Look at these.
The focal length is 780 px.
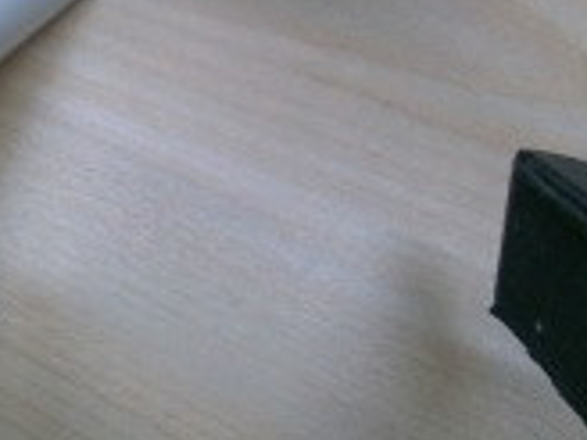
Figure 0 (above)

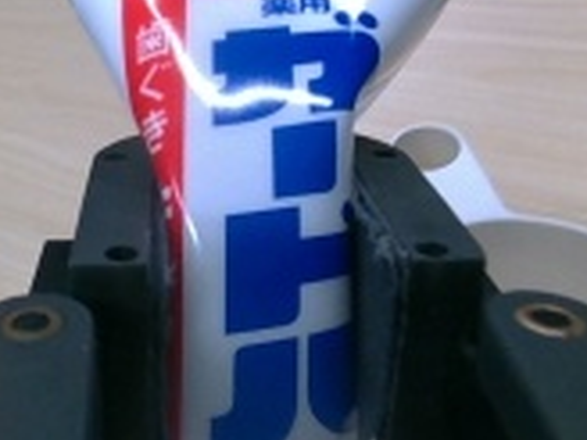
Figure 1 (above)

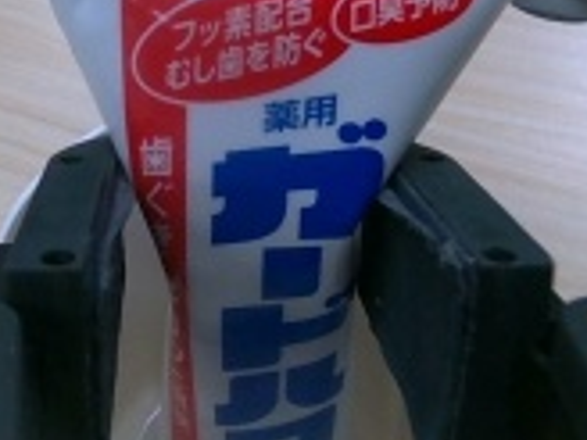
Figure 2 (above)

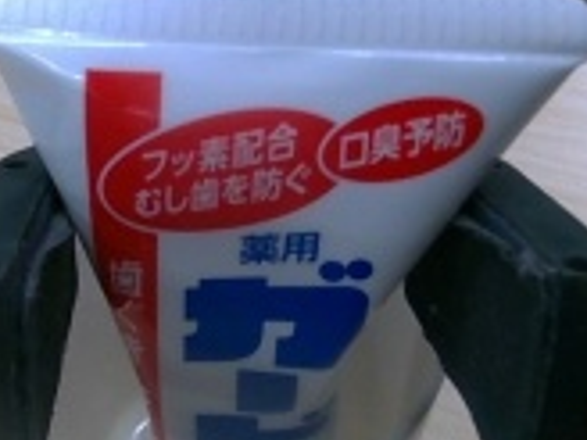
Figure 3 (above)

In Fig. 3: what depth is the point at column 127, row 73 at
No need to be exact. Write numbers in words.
Three inches
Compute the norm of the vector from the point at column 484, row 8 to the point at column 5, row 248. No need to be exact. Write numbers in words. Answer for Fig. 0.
Four inches
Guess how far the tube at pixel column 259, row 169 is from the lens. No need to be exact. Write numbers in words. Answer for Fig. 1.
Three inches
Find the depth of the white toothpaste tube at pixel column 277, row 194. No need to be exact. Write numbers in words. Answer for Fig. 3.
Three inches
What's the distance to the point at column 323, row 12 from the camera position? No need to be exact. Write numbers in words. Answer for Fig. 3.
Three inches
